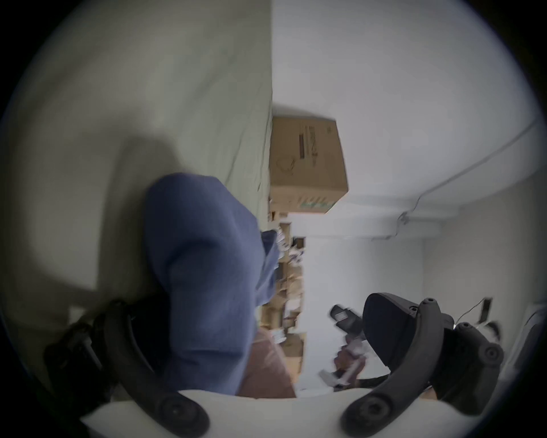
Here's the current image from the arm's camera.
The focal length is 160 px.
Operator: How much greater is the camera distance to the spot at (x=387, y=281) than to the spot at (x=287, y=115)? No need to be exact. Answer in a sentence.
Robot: The gap is 1.6 m.
